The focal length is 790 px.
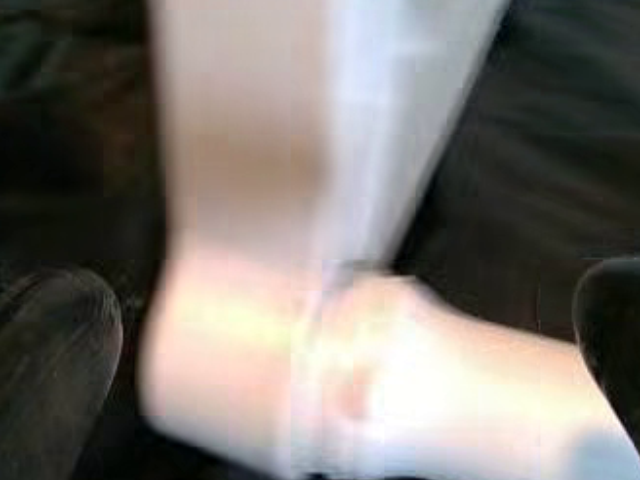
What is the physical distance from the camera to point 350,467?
0.176 m

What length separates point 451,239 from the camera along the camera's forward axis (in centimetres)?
24.7

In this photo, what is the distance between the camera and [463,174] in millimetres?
285

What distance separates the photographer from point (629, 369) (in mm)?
92

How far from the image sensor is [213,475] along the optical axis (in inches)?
7.11

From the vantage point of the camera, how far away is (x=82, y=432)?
8.6cm
